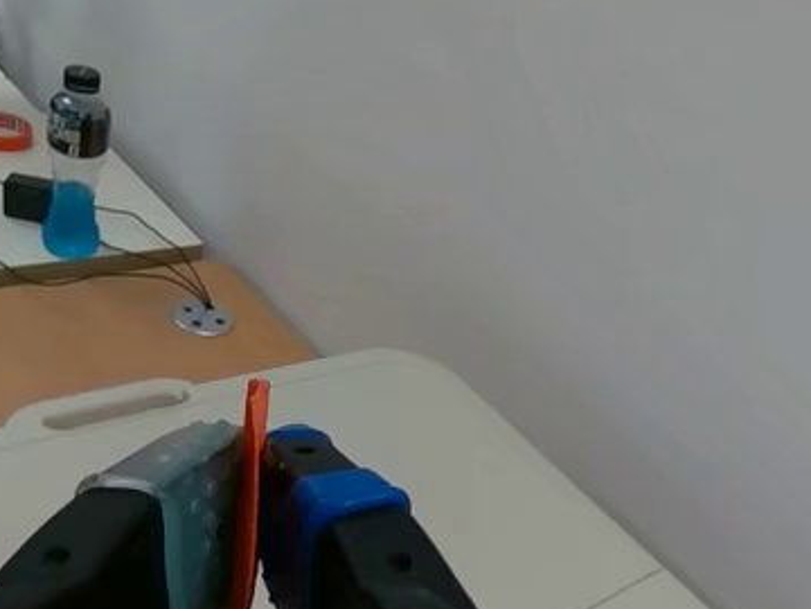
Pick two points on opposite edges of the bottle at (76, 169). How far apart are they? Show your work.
Real size ≈ 22.2 cm
Edges: (73, 258), (81, 67)
Size in the image = √((81 - 73)² + (258 - 67)²) = 191 px
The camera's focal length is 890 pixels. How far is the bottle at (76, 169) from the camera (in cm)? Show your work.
Distance = focal length × real size / size in the image = 890 × 22.2 / 191 = 103.4 cm
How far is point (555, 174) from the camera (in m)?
0.736
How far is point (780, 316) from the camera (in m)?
0.623
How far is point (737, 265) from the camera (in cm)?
63.7
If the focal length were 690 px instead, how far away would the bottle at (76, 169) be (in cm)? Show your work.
Distance = focal length × real size / size in the image = 690 × 22.2 / 191 = 80.2 cm
